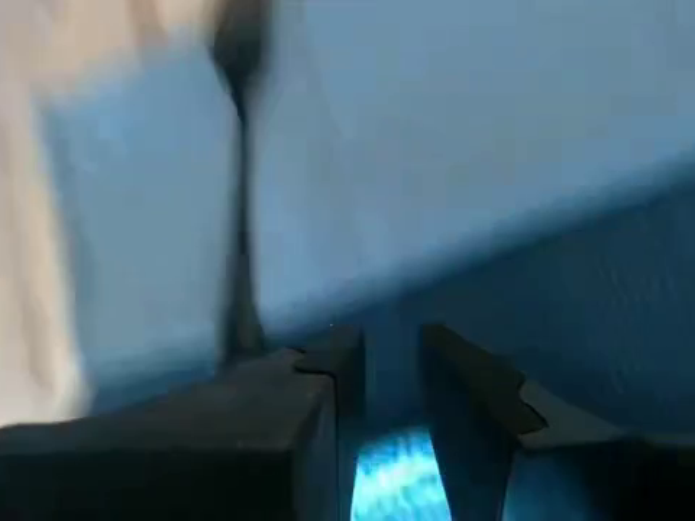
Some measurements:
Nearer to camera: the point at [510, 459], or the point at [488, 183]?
the point at [510, 459]
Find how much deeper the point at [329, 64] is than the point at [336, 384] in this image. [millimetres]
100 mm
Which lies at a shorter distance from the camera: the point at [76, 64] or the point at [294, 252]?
the point at [294, 252]
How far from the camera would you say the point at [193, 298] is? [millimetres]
178 mm
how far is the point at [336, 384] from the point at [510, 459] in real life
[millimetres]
26 mm
